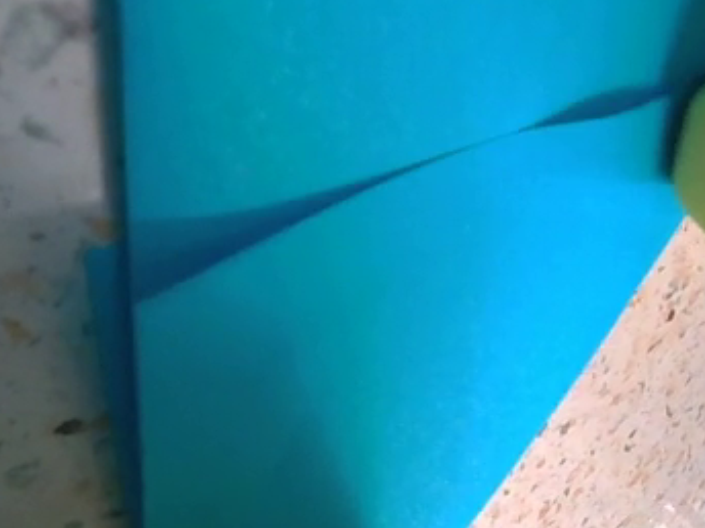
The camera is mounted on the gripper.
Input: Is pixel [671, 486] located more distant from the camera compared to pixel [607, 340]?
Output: yes
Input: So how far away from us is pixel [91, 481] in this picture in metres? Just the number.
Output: 0.063
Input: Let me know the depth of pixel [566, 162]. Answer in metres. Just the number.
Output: 0.086
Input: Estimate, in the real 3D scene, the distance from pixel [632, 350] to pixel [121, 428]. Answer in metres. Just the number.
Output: 0.082
